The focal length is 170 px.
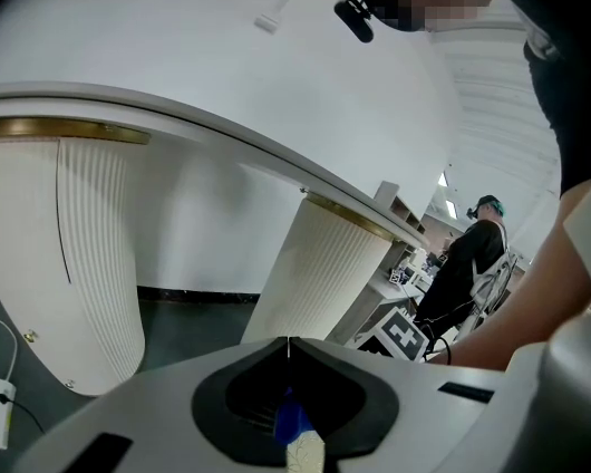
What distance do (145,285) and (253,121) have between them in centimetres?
88.1

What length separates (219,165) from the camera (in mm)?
603

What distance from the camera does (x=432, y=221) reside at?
167.77 inches

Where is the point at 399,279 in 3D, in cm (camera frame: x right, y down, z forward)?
(84.0, 32.8, 121.0)

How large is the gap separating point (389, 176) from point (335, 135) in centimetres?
55.7

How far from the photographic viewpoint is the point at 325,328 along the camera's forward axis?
0.48 meters

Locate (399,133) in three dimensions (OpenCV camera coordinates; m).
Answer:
(0.691, -0.696, 0.953)

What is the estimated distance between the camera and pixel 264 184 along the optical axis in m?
0.72

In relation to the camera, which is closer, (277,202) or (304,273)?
(304,273)

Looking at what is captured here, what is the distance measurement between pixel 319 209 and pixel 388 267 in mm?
1392

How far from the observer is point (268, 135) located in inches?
25.10

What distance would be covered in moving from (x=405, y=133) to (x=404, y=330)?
1.32 meters

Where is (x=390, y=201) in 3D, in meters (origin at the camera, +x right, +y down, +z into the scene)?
(0.606, -0.232, 1.002)

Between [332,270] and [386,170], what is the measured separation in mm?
975

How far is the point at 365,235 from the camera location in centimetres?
36.5

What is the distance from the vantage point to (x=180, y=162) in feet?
1.72

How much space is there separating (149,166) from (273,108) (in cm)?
51.8

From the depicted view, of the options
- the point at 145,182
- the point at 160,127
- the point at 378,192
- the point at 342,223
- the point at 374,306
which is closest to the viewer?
the point at 160,127

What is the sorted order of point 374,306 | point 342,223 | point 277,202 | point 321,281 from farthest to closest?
1. point 374,306
2. point 277,202
3. point 321,281
4. point 342,223

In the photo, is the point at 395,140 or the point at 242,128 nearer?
the point at 242,128

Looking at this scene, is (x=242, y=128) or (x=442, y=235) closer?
(x=242, y=128)

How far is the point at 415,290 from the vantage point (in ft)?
4.42

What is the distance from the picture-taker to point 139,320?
402 millimetres
